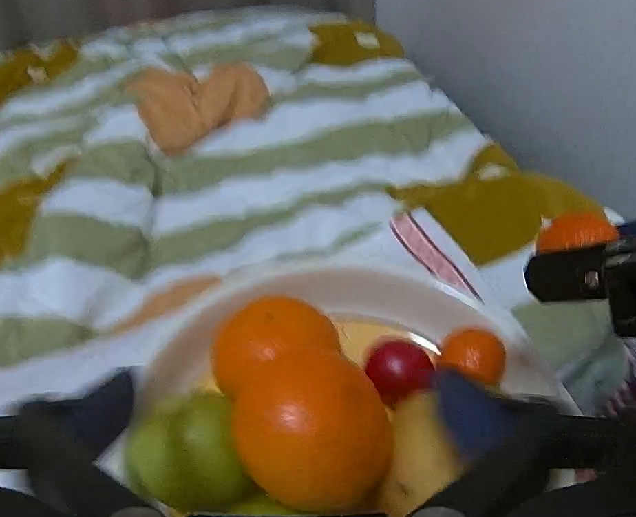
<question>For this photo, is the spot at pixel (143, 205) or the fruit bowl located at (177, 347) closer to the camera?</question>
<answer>the fruit bowl located at (177, 347)</answer>
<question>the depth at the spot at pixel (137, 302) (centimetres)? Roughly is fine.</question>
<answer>50 centimetres</answer>
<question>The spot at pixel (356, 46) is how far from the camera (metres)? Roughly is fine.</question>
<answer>0.91 metres</answer>
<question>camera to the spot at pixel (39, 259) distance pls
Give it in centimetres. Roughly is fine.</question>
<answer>48 centimetres</answer>
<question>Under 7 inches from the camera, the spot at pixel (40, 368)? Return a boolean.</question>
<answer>false</answer>
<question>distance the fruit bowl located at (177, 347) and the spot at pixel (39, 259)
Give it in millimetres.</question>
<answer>339 millimetres</answer>
